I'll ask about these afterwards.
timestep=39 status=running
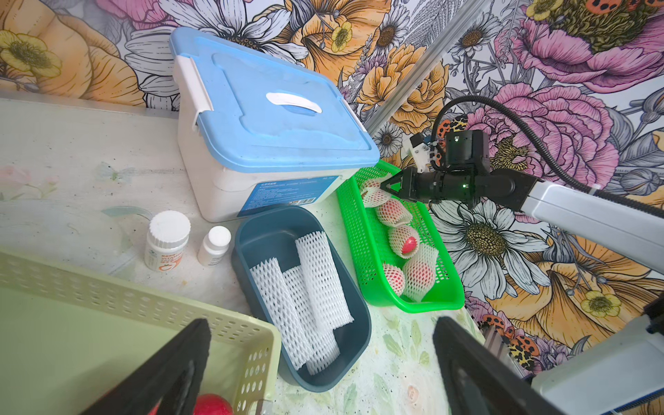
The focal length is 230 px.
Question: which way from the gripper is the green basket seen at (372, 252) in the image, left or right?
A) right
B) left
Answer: A)

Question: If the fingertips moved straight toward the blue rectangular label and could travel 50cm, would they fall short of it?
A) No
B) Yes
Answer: A)

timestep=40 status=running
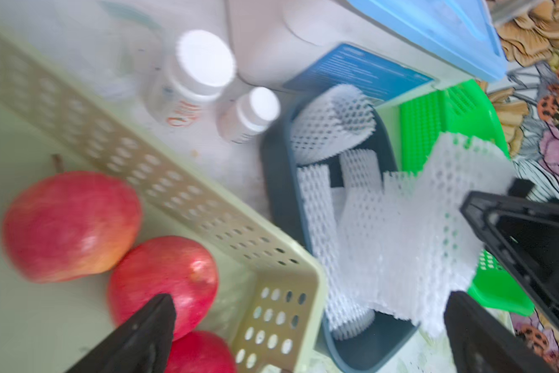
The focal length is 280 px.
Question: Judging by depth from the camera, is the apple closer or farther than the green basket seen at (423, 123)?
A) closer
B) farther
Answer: A)

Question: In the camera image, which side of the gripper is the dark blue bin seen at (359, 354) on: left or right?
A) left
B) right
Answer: B)

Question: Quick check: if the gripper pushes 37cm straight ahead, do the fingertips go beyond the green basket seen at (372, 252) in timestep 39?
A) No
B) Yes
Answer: B)

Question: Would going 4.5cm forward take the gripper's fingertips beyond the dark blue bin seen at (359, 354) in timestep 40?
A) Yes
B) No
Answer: B)

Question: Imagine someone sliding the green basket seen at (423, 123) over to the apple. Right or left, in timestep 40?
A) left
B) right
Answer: A)

